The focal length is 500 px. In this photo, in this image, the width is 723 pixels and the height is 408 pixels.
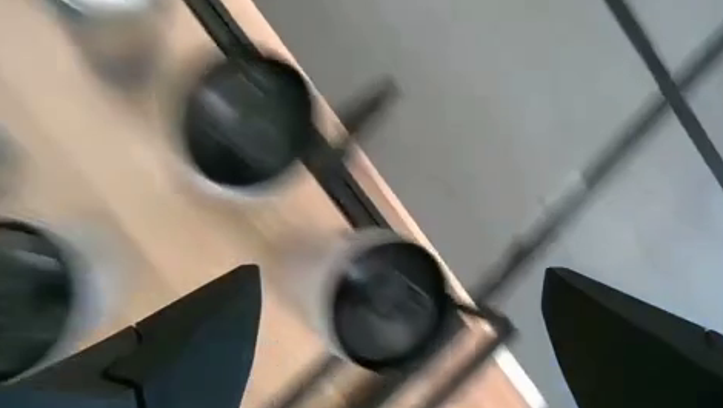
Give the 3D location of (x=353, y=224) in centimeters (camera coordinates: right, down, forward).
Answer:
(-0.7, 1.5, 38.0)

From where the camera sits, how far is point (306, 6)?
121.7cm

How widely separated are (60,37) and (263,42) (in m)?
0.12

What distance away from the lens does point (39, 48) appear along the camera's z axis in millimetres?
287

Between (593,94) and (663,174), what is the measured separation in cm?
39.1

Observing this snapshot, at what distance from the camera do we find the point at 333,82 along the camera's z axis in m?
1.25

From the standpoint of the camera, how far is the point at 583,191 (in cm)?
153.7

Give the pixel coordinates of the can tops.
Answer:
[383, 300]

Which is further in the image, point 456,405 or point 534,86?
point 534,86

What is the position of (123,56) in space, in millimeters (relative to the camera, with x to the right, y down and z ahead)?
(-148, -92, 307)

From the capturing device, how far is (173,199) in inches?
12.55

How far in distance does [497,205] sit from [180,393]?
1.42 m

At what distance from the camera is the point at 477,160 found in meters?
1.40

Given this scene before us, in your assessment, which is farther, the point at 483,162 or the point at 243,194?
the point at 483,162

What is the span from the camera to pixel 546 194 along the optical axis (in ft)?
4.88

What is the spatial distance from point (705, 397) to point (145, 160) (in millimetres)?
313

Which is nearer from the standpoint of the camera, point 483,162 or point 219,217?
point 219,217

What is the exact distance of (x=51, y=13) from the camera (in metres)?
0.29
